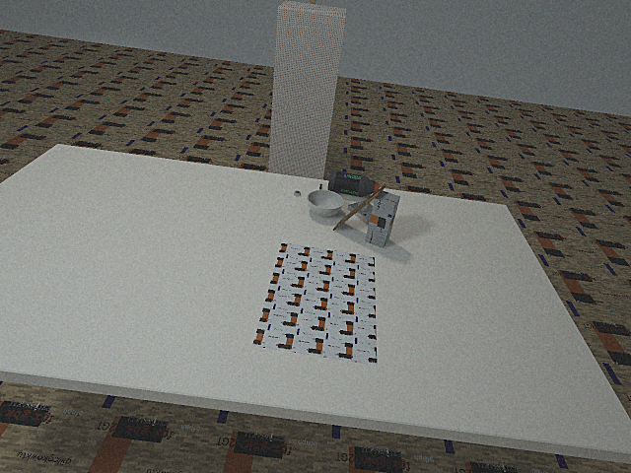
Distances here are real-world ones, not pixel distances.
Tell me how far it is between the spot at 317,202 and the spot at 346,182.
10cm.

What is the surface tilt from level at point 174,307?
0°.

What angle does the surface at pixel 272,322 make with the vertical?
90°.

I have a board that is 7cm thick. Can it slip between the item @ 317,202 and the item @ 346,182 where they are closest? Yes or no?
No.

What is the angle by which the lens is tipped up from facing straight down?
55°.

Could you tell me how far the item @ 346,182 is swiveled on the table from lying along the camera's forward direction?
84°.

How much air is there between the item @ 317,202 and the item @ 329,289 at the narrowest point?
12cm.

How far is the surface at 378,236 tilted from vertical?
0°.

